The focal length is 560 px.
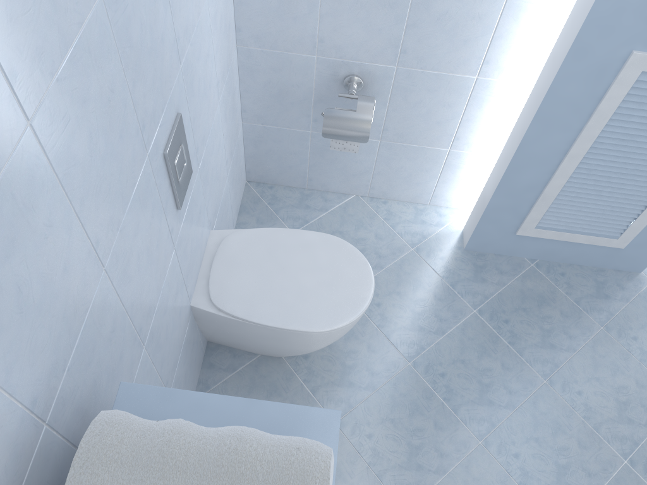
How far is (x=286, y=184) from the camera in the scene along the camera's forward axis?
2297mm

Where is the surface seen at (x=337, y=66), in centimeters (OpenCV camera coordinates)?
(5, -56, 177)

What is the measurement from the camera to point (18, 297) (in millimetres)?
666

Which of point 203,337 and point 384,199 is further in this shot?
point 384,199

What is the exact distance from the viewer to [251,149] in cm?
215

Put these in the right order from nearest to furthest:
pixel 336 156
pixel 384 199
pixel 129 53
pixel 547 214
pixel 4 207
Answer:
pixel 4 207 → pixel 129 53 → pixel 547 214 → pixel 336 156 → pixel 384 199

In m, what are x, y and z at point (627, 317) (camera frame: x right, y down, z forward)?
(1.13, 0.28, 2.08)

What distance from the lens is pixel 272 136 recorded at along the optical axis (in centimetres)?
207

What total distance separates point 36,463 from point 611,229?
190 cm

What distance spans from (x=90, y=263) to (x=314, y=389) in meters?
1.14

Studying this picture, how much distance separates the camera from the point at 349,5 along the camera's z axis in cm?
159

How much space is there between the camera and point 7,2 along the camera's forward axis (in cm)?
57

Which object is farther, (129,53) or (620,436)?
(620,436)

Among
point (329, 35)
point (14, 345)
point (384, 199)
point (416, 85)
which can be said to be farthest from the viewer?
point (384, 199)

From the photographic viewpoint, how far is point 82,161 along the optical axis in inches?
31.0

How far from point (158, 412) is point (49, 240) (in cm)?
32

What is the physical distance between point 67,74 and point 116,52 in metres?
0.16

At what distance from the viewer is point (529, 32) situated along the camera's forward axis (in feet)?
5.25

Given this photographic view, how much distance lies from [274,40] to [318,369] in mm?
1072

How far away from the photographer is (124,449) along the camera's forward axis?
2.31 ft

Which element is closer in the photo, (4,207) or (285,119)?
(4,207)

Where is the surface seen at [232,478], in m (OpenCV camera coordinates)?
(-0.11, 0.29, 0.70)

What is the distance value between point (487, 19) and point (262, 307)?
1032mm
